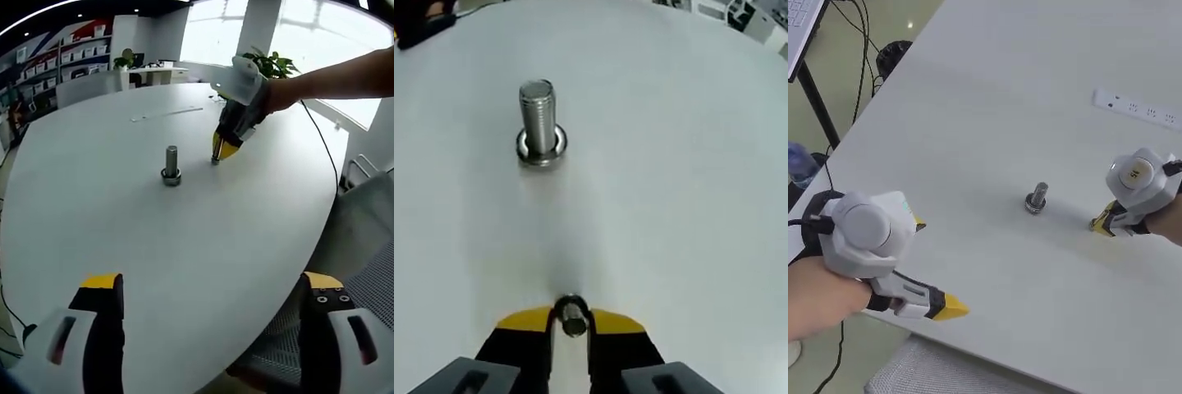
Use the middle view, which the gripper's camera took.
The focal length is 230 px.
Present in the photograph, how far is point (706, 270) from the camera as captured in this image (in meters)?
0.15

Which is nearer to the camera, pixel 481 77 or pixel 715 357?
pixel 715 357

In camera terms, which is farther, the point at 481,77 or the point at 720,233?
the point at 481,77

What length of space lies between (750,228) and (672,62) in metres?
0.22

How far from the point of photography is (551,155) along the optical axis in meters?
0.15

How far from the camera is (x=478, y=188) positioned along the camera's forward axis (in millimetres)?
152

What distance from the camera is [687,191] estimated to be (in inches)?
6.94

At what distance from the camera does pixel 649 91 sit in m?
0.21

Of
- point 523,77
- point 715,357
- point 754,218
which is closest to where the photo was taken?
point 715,357

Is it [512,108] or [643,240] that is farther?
[512,108]

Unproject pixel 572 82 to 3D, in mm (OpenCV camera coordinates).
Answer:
(-15, -115, 205)

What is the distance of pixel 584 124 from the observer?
185 mm

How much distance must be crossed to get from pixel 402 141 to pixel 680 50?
14.87 inches

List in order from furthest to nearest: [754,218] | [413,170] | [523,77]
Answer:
[523,77], [754,218], [413,170]

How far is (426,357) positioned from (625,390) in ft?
0.49

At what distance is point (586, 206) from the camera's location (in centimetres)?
15.9

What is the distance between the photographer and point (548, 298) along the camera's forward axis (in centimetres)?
13.3

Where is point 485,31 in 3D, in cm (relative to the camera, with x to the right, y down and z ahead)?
(-14.1, -24.8, 23.7)

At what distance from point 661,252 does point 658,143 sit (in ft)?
0.30

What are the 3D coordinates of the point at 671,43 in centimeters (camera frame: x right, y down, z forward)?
(13.4, -24.0, 27.6)

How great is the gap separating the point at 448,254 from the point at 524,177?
0.260 feet

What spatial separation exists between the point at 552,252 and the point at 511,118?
0.392ft

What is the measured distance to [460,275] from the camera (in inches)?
5.03
